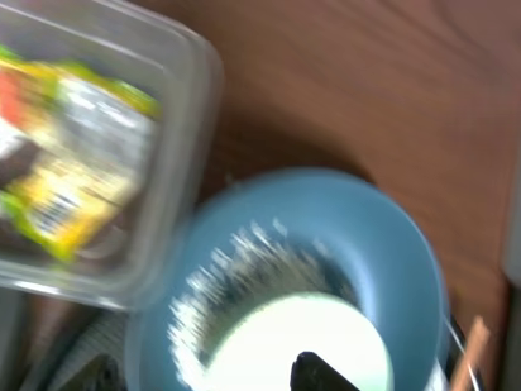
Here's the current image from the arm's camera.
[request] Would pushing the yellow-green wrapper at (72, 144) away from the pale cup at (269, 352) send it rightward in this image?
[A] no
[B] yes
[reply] [A] no
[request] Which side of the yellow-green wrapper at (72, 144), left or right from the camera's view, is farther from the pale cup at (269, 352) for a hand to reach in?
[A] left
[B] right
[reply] [A] left
